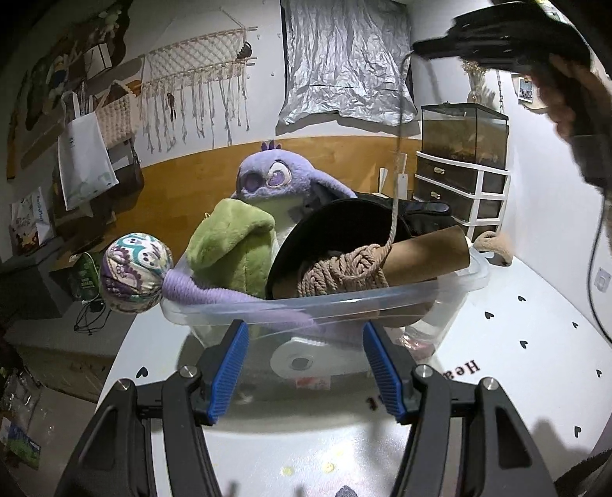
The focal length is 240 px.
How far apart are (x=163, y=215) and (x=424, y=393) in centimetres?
120.6

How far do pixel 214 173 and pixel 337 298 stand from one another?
0.970 meters

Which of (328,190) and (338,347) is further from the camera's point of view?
(328,190)

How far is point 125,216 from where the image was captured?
95.2 centimetres

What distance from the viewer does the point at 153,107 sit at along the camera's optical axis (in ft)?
2.576

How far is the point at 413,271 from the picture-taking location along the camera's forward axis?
19.9 cm

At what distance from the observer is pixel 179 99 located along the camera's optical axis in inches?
31.62

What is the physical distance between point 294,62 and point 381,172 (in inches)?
25.92

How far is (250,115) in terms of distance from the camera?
35.63 inches

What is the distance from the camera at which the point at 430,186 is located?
2.556 ft

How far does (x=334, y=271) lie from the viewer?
0.215 m

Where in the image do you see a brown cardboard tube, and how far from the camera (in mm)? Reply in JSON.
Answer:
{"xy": [423, 252], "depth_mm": 196}

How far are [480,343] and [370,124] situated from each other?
3.278ft

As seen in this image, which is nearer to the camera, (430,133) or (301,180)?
(301,180)

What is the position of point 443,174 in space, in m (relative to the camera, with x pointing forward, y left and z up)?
(0.693, -0.468, 0.261)

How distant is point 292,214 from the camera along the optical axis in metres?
0.344

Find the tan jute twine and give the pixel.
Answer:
(398,152)

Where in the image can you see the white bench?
(520, 347)

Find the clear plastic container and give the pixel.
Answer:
(326, 305)

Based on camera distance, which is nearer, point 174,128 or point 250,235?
point 250,235

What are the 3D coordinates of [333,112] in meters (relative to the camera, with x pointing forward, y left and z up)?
(0.952, -0.122, 0.615)
